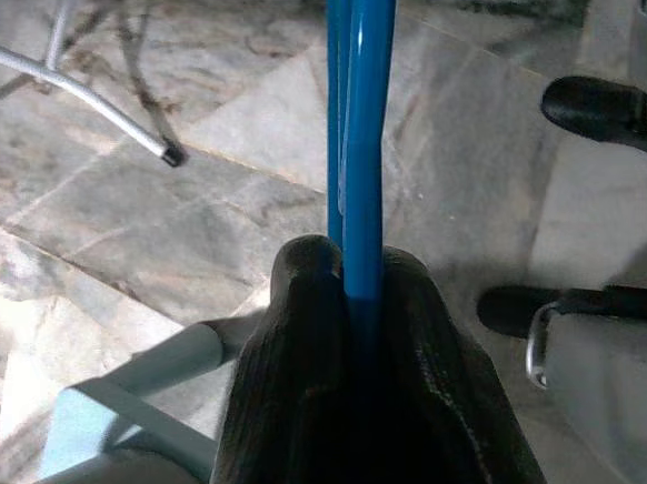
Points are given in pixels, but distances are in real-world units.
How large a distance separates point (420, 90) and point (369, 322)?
65.9 centimetres

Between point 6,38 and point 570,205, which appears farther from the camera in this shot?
point 6,38

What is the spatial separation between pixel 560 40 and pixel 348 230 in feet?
2.252

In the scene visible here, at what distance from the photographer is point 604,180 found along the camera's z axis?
0.597 meters

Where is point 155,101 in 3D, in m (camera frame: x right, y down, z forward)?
(-0.311, -0.260, 0.823)

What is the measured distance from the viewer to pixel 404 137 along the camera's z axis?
0.673 metres

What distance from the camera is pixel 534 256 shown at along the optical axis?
621 mm

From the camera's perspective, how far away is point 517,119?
626 mm

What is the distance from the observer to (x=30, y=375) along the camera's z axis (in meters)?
0.919

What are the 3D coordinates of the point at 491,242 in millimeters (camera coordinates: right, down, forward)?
(236, 1, 635)

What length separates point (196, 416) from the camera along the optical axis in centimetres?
78.5

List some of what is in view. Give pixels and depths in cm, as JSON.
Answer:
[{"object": "blue rods", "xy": [359, 135], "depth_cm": 6.7}]

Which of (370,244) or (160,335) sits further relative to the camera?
(160,335)

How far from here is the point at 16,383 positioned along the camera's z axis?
3.060ft

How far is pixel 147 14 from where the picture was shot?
835 millimetres

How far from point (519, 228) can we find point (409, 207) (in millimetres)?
154

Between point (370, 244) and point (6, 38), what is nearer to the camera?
point (370, 244)

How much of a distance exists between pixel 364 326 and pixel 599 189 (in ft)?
2.122
